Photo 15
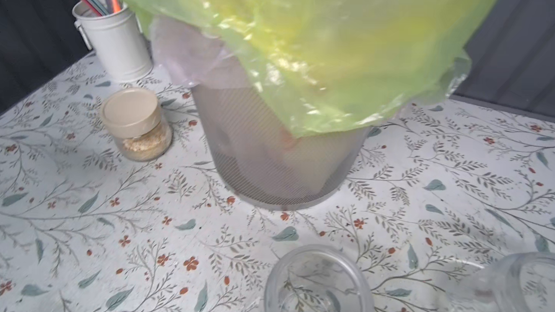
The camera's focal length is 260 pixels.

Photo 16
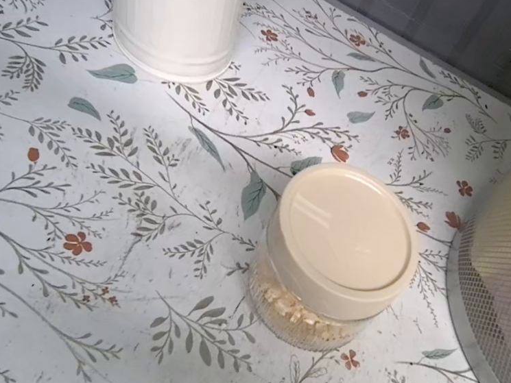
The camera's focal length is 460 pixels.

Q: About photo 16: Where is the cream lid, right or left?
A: right
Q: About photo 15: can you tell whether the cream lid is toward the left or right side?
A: left
